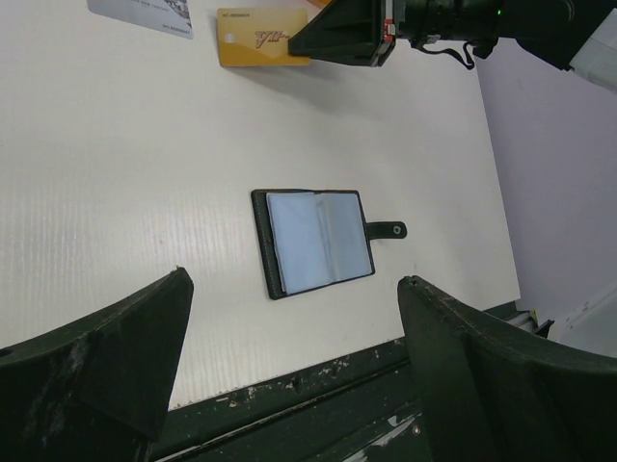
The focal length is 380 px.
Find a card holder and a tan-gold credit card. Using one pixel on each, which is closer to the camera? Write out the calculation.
Card holder: pixel (343, 255), depth ≈ 41.1 cm
Tan-gold credit card: pixel (254, 34), depth ≈ 35.5 cm
Depths: 35.5 < 41.1
Closer: tan-gold credit card
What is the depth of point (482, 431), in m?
0.077
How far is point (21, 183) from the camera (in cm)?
23.3
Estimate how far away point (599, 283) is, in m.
0.715
